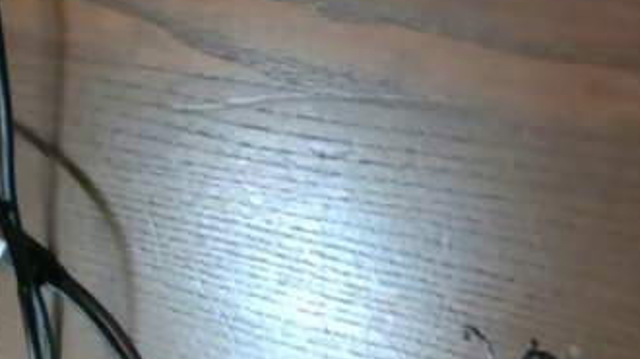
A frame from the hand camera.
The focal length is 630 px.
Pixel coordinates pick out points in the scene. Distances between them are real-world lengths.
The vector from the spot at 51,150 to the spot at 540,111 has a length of 0.15m.
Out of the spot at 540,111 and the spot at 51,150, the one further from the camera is the spot at 51,150.
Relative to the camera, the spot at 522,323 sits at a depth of 0.20m.
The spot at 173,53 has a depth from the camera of 0.19m.
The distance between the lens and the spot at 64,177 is 0.22m.
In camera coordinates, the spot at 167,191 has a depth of 0.21m.
